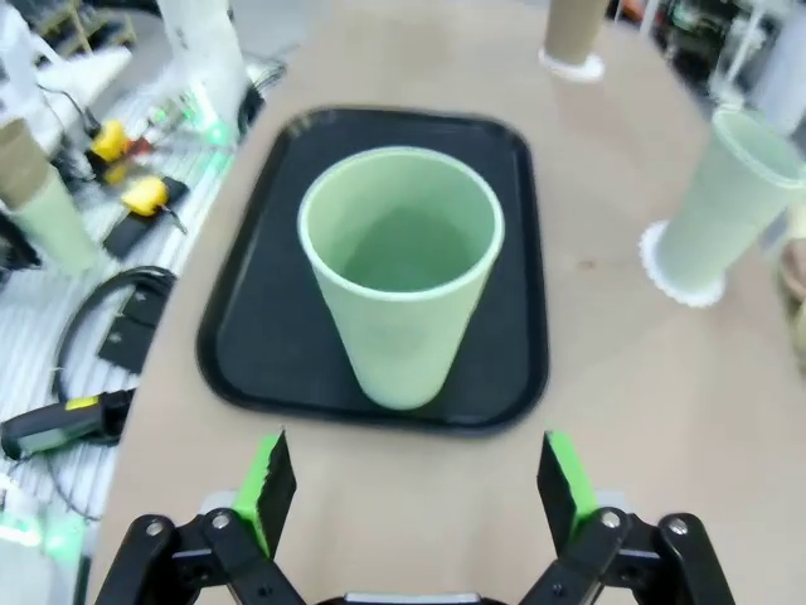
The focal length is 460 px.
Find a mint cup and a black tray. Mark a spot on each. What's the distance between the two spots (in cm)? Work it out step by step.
Mint cup: at (401, 223), depth ≈ 24.3 cm
Black tray: at (270, 352), depth ≈ 32.8 cm
Gap across the image ≈ 12.4 cm
Depth gap = 32.8 - 24.3 = 8.5 cm
Total distance = √(gap across the image² + depth gap²) = √(12.4² + 8.5²) = 15.0 cm
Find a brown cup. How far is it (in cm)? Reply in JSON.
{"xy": [574, 19], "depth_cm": 48.2}
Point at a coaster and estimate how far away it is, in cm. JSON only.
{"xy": [698, 299], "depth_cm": 35.8}
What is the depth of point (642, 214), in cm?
40.8
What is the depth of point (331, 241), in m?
0.223
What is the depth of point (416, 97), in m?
0.497
